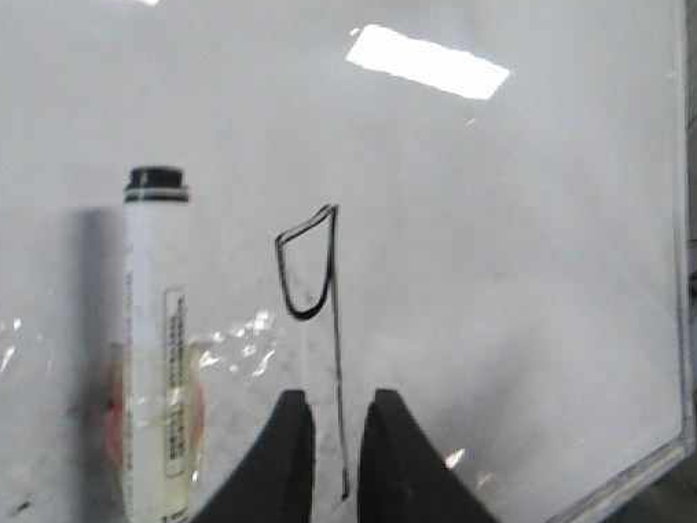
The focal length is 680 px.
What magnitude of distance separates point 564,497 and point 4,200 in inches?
13.71

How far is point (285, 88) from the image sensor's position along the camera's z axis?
0.229m

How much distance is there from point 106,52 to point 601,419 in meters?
0.381

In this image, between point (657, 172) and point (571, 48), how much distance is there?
174 mm

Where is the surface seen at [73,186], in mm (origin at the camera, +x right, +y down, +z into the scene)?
(-70, -19, 172)

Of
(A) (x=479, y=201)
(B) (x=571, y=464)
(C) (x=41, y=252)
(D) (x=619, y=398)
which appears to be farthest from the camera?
(D) (x=619, y=398)

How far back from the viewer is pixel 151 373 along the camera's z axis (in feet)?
0.535

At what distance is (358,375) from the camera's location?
25.8cm

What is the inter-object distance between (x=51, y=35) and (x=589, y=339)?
1.187ft

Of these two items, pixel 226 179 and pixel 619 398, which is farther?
pixel 619 398

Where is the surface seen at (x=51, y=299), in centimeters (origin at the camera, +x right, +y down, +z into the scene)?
(-7.3, 0.9, 16.7)

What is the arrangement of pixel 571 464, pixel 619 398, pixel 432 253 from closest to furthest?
pixel 432 253 → pixel 571 464 → pixel 619 398

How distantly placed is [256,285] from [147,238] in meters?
0.063

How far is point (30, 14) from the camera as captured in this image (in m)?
0.163

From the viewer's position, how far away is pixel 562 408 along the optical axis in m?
0.399

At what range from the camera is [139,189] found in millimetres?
160

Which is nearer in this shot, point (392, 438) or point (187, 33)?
point (392, 438)

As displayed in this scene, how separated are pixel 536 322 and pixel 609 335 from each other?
10.8cm

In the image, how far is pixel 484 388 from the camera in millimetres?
331

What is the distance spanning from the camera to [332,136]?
247mm

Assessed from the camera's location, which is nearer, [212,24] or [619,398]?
[212,24]

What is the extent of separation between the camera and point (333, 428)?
24.7cm

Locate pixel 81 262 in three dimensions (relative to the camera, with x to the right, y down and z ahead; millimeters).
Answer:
(-68, 0, 173)
